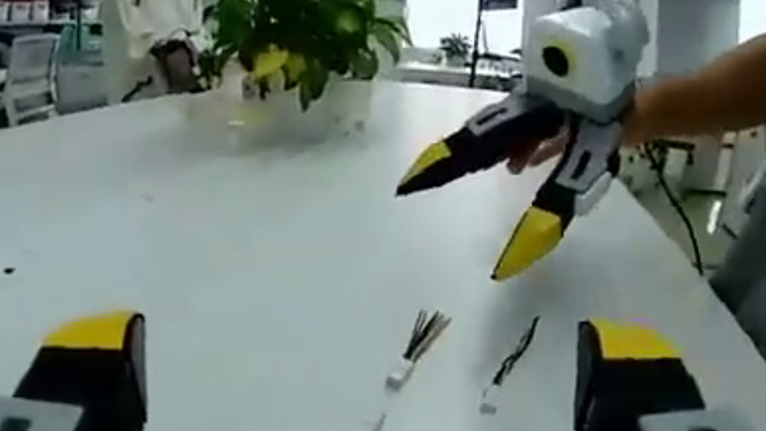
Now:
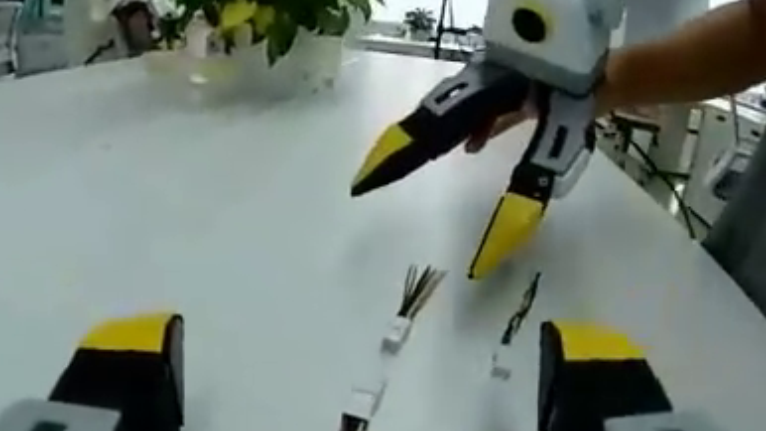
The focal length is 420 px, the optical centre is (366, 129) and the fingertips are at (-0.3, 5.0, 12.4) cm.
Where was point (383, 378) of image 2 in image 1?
[384, 410]
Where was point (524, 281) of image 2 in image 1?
[523, 323]
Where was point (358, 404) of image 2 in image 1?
[359, 430]
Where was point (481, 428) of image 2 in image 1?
out of view
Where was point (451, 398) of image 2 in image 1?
[444, 427]
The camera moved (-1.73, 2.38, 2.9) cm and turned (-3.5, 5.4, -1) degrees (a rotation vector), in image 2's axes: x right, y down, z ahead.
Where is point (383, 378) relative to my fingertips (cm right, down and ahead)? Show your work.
Same point in image 1: (384, 410)
Lens distortion: noticeable, but triangulation still works here
Corrected for the turn = (384, 410) rotated by (3.5, -5.4, 1) degrees = (340, 374)
Disparity in x = 340 - 383 = -43 px
Pixels from centre = 340 - 366 = -26 px
Depth = (focal length * move right - pixels from centre * move ahead) / disparity = (420 * (-1.73) - (-26) * 2.9) / (-43) = (-726.6 - (-75.4)) / (-43) = -651.2 / (-43) = 15.1 cm
Right of the camera: about 0.7 cm
Down from the camera: about 10.3 cm
Offset = (right, down, depth) - fingertips = (0.7, 10.3, 15.1) - (-0.3, 5.0, 12.4) = (1.0, 5.3, 2.7) cm
Is that point where the fingertips would close? no
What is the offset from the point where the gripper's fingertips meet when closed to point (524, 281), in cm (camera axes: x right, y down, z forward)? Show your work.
Same point in image 1: (523, 323)
Lens distortion: too large to triangulate
Depth: about 24.3 cm
Right of the camera: about 10.1 cm
Down from the camera: about 9.7 cm
Offset = (right, down, depth) - fingertips = (10.1, 9.7, 24.3) - (-0.3, 5.0, 12.4) = (10.4, 4.7, 11.9) cm
Is that point where the fingertips would close? no
